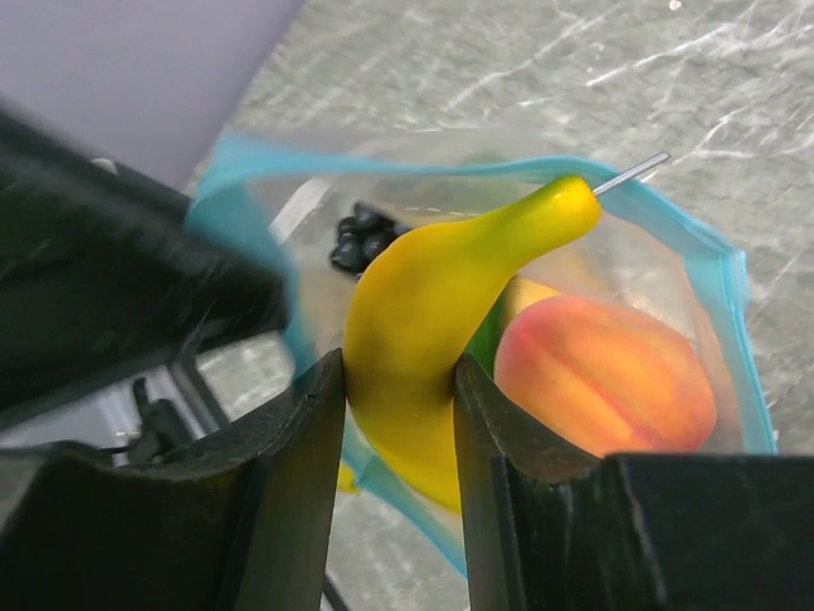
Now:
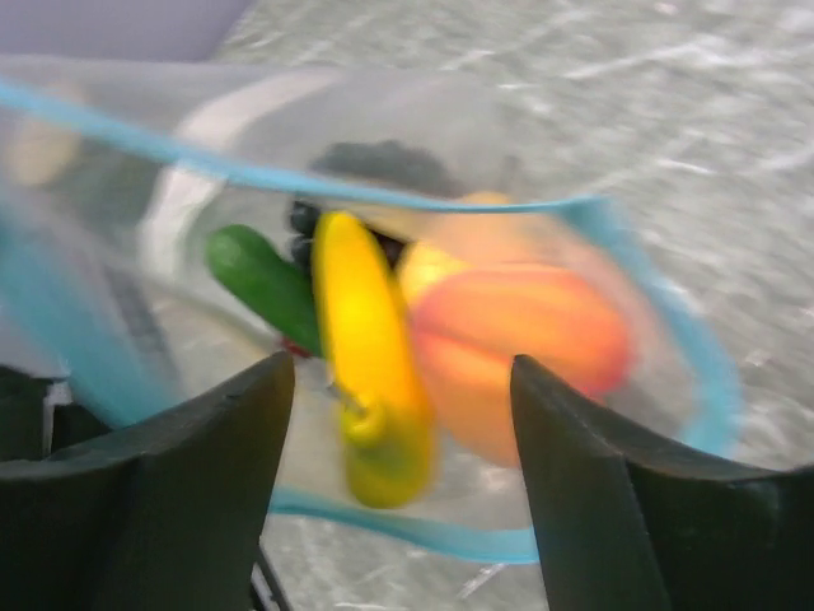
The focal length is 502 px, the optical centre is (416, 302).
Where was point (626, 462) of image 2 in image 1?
on the gripper
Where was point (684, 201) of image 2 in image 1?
[727, 188]
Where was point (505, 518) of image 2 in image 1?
hidden
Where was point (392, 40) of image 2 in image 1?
[404, 76]
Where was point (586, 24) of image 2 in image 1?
[596, 32]
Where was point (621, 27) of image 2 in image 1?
[631, 29]
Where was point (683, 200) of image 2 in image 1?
[726, 187]
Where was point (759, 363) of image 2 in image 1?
out of view
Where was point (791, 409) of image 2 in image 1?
out of view
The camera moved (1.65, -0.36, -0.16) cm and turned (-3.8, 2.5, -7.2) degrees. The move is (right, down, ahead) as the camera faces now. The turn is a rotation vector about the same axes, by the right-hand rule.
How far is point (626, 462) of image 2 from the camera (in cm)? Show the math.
Same point in image 1: it moves with the camera, so can't triangulate
Depth by eye: about 7.0 cm
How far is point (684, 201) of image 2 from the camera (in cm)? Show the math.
Same point in image 1: (727, 188)
Lens distortion: small
Without the rotation = (727, 188) rotated by (3.8, -2.5, 7.2) degrees = (715, 194)
Parallax in x = 715 - 684 = 31 px
Pixels from centre = 715 - 416 = 299 px
Depth = (focal length * move right - pixels from centre * move ahead) / parallax = (502 * 1.65 - 299 * (-0.16)) / 31 = (828.3 - (-47.84)) / 31 = 876.14 / 31 = 28.3 cm
